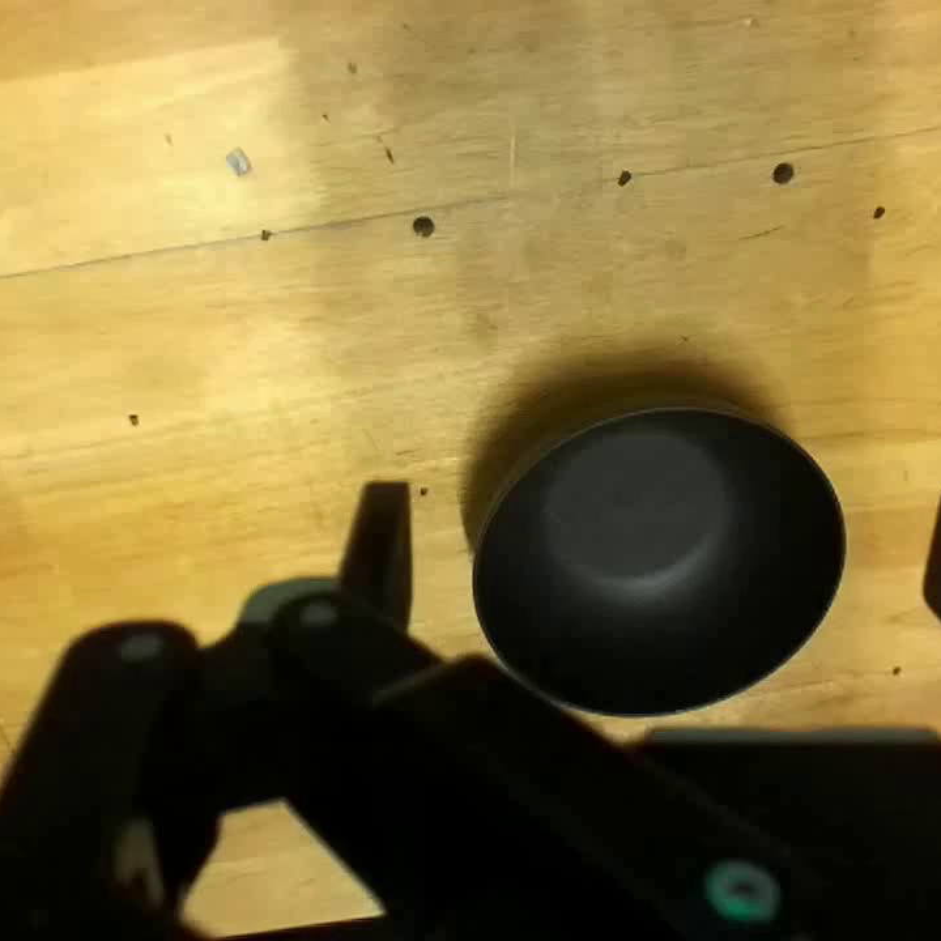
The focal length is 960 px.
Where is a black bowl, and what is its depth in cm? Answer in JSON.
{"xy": [656, 562], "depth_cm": 49.9}
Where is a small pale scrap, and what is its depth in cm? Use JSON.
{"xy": [238, 162], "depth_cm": 40.5}
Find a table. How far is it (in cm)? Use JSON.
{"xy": [93, 548], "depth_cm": 48.4}
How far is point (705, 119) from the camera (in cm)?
40.3
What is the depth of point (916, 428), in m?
0.467
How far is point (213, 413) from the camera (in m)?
0.455
